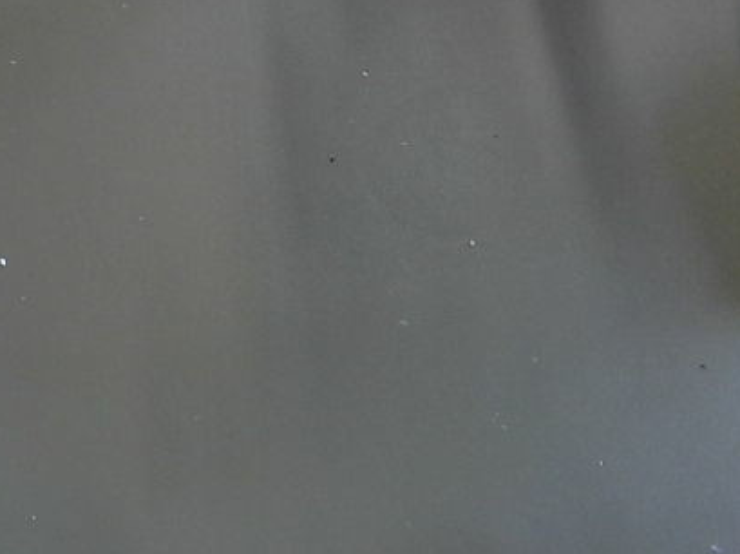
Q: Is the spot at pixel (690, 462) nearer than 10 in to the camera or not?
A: No
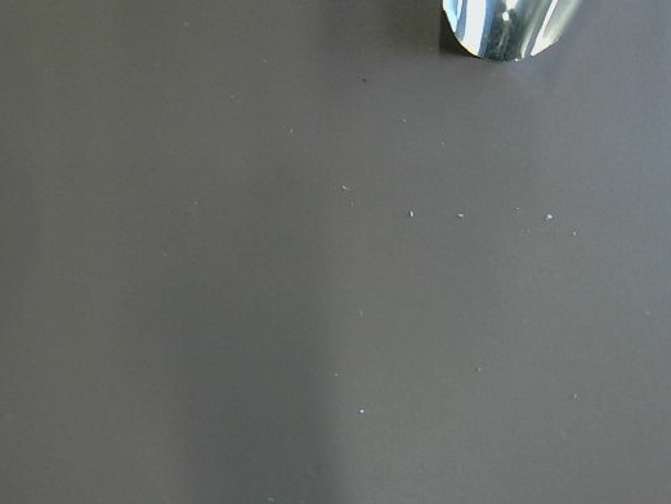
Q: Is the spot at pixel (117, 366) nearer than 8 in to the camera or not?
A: No
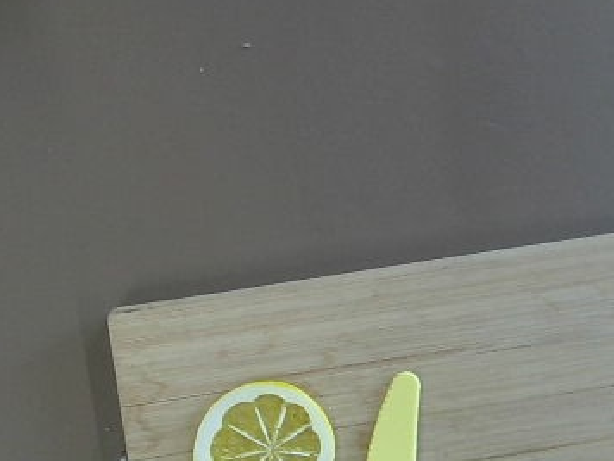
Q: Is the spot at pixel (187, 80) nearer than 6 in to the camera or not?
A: No
